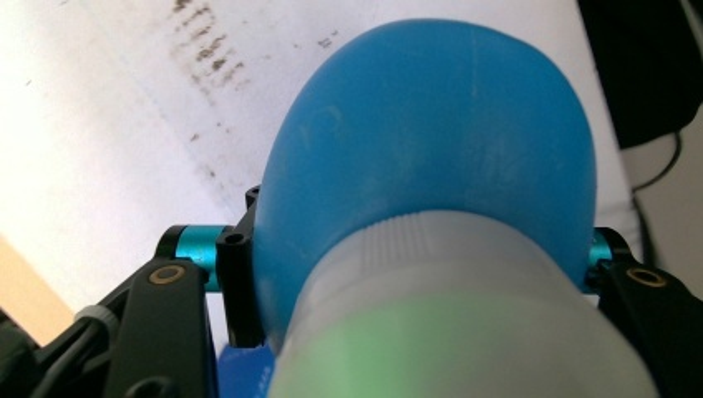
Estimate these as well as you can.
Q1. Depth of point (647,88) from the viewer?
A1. Approx. 28cm

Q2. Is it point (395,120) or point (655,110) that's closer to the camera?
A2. Point (395,120)

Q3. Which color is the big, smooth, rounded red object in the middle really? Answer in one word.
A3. Blue

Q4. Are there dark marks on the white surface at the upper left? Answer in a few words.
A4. Yes, there are.

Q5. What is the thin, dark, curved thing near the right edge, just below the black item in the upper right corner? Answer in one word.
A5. Cable

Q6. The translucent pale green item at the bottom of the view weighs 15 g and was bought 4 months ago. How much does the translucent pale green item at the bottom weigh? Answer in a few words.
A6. 15 g

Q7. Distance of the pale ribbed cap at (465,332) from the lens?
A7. Approx. 5cm

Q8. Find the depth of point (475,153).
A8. Approx. 8cm

